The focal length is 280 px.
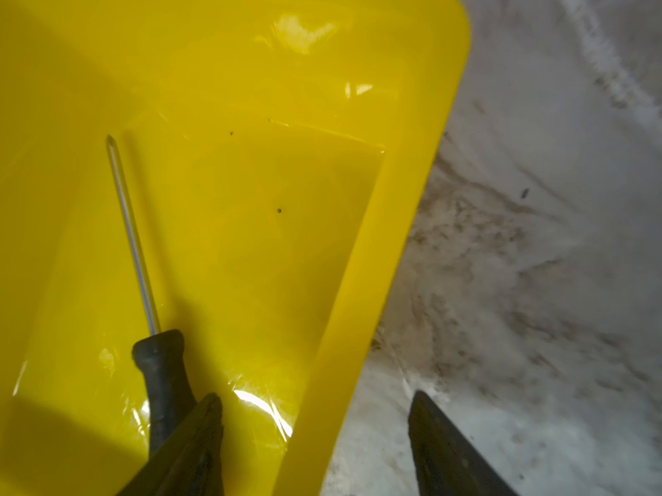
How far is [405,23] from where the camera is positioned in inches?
2.65

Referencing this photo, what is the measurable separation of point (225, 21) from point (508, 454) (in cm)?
18.9

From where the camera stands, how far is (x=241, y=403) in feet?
0.45

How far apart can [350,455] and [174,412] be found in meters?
0.08

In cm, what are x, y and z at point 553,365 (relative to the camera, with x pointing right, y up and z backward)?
(9.2, -4.6, -12.4)

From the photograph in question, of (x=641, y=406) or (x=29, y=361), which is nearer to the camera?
(x=641, y=406)

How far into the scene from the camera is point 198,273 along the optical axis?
0.456 ft

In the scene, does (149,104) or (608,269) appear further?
(149,104)

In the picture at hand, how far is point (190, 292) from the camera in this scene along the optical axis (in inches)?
5.48

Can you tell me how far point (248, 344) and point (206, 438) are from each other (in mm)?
59

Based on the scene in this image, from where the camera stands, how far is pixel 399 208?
61 mm

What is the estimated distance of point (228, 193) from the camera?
0.14 metres

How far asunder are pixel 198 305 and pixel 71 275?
74 millimetres

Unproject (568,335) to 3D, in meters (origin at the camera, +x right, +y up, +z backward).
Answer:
(0.098, -0.034, -0.123)

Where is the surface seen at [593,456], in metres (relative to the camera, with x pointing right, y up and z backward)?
(0.105, -0.078, -0.121)

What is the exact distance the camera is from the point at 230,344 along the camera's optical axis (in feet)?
0.45

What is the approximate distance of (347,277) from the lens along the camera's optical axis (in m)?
0.06

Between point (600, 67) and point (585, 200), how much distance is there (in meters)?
0.05

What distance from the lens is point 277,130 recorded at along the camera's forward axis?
138mm

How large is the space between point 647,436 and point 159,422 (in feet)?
0.65

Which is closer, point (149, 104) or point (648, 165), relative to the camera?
point (648, 165)
